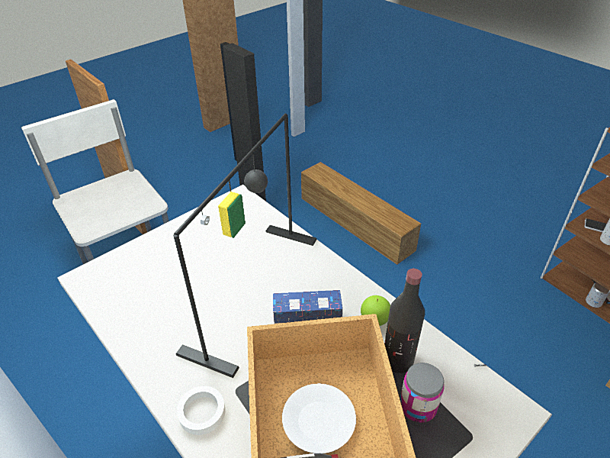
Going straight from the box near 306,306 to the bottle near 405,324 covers 10 inches.
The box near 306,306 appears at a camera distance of 49 inches.
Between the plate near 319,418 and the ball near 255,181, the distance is 22 inches.
